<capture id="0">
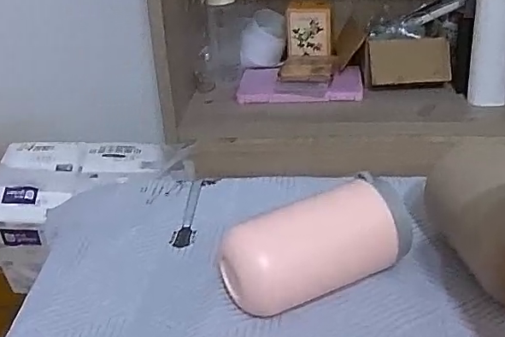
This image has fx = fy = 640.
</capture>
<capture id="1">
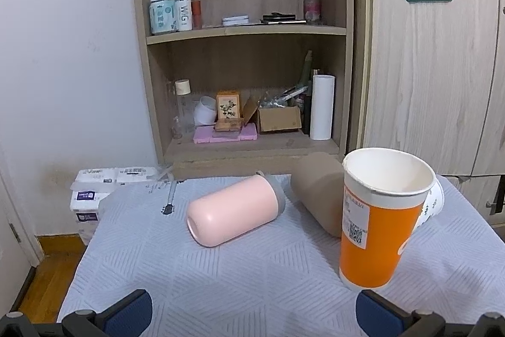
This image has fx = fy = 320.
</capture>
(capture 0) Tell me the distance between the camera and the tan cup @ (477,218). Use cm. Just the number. 38.7
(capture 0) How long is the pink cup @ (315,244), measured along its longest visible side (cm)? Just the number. 12.3
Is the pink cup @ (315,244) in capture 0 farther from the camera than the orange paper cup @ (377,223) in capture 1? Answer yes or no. Yes
